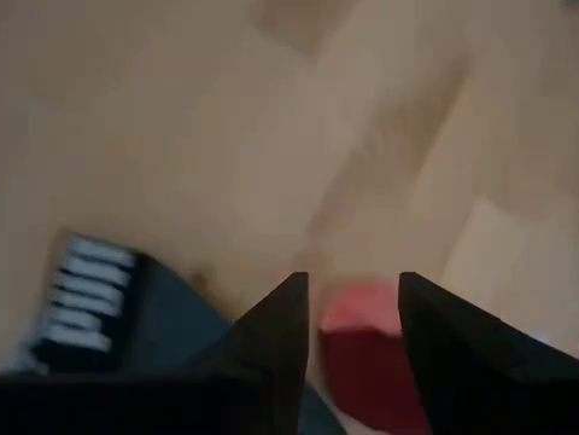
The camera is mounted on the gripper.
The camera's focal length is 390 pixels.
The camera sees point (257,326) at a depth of 0.072 meters.
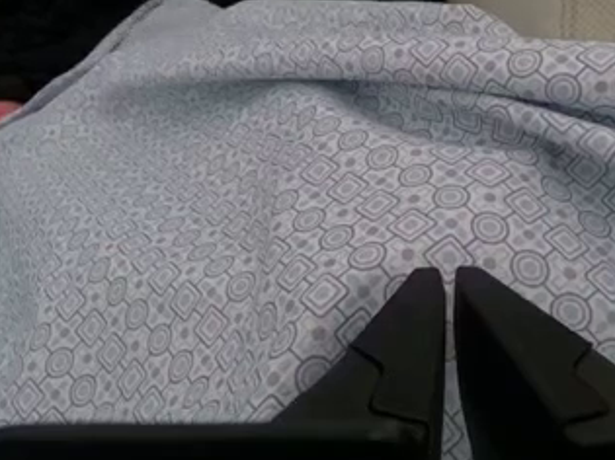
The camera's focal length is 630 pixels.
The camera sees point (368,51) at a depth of 0.162 meters.
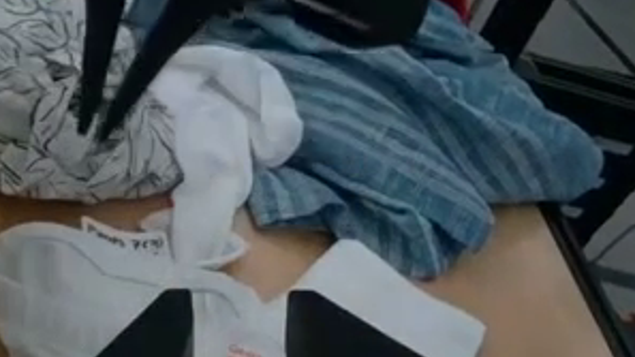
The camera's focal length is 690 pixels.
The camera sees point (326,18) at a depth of 0.281 meters.
